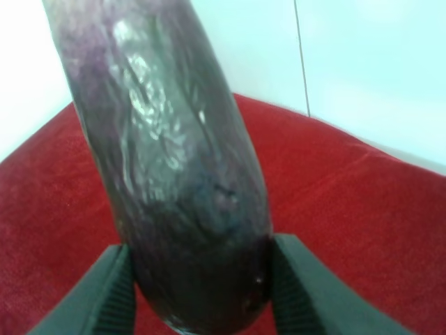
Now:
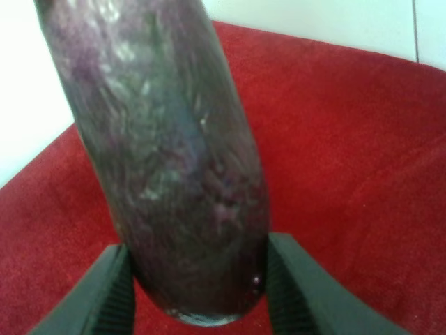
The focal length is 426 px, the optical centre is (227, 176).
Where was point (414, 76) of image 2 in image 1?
[306, 128]
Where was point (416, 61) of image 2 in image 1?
[308, 116]
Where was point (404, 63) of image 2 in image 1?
[300, 117]
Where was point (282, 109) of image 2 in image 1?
hidden
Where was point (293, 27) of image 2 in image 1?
hidden
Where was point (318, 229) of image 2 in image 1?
hidden
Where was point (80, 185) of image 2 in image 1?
[18, 220]
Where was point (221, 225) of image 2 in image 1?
moved
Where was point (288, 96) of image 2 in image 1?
hidden
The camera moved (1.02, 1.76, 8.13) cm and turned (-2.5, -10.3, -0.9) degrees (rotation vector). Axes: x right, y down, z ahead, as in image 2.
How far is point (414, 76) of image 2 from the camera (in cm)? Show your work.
Match in image 1: (306, 128)
Lens distortion: small
Without the rotation = (306, 128) rotated by (2.5, 10.3, 0.9) degrees = (391, 108)
Parallax in y = 108 - 76 = 32 px
Pixels from centre = 108 - 176 = -68 px
Depth = (focal length * move down - pixels from centre * move ahead) / parallax = (426 * 1.76 - (-68) * 8.13) / 32 = (749.76 - (-552.84)) / 32 = 1302.6 / 32 = 40.7 cm
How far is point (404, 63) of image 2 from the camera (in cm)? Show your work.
Match in image 1: (300, 117)
Lens distortion: small
Without the rotation = (300, 117) rotated by (2.5, 10.3, 0.9) degrees = (384, 96)
Parallax in y = 96 - 63 = 33 px
Pixels from centre = 96 - 176 = -80 px
Depth = (focal length * move down - pixels from centre * move ahead) / parallax = (426 * 1.76 - (-80) * 8.13) / 33 = (749.76 - (-650.4)) / 33 = 1400.16 / 33 = 42.4 cm
